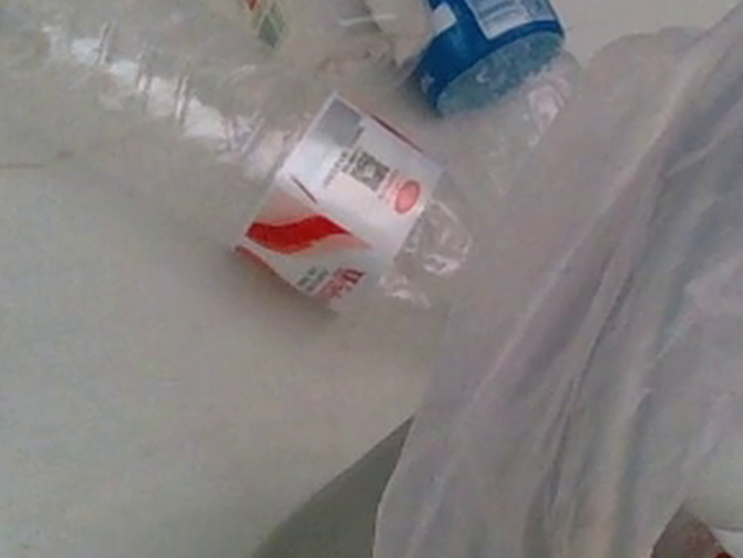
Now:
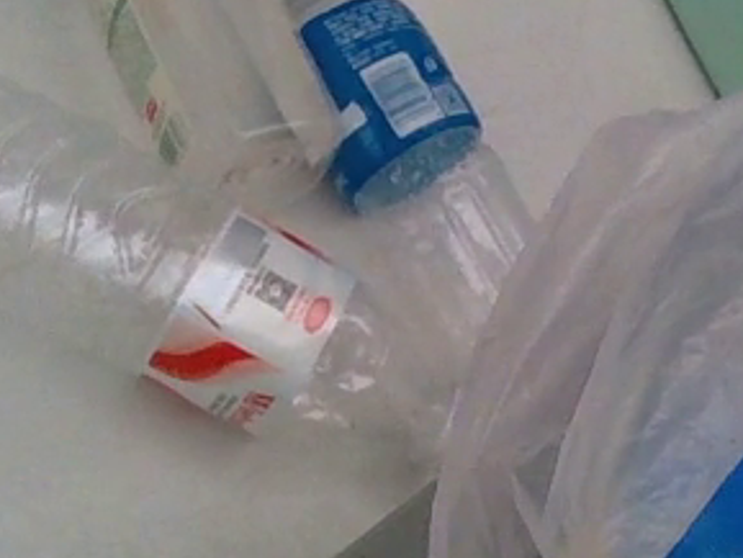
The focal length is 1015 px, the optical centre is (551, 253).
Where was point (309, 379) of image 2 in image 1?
[397, 258]
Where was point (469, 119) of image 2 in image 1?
[553, 26]
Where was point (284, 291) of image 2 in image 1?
[376, 173]
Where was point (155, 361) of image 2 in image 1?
[252, 232]
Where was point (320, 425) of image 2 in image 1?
[404, 304]
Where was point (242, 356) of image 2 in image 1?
[336, 230]
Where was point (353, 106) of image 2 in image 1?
[444, 6]
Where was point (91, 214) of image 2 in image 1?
[199, 89]
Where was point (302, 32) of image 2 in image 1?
out of view
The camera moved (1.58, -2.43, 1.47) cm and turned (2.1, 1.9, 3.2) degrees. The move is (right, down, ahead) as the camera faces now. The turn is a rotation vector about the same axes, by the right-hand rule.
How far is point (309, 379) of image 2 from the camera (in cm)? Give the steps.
Match in image 1: (397, 258)
Lens distortion: small
With the camera's turn undone = (397, 258) rotated by (-2.1, -1.9, -3.2) degrees = (364, 305)
Shift in y = 305 - 379 = -74 px
Pixels from centre = 305 - 253 = 52 px
Depth = (focal length * move down - pixels from centre * move ahead) / shift = (1015 * (-2.43) - 52 * 1.47) / (-74) = (-2466.45 - 76.44) / (-74) = -2542.89 / (-74) = 34.4 cm
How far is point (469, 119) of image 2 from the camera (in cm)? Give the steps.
Match in image 1: (553, 26)
Lens distortion: small
With the camera's turn undone = (553, 26) rotated by (-2.1, -1.9, -3.2) degrees = (508, 66)
Shift in y = 66 - 119 = -53 px
Pixels from centre = 66 - 253 = -187 px
Depth = (focal length * move down - pixels from centre * move ahead) / shift = (1015 * (-2.43) - (-187) * 1.47) / (-53) = (-2466.45 - (-274.89)) / (-53) = -2191.56 / (-53) = 41.4 cm
